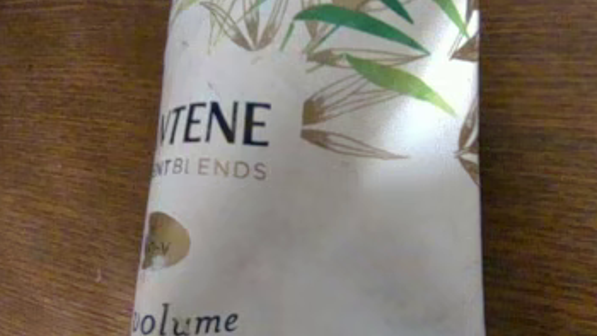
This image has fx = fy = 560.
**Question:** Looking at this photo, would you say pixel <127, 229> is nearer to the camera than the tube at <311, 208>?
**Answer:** no

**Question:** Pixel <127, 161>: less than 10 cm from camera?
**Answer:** no

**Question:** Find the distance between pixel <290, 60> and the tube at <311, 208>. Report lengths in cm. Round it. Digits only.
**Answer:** 2

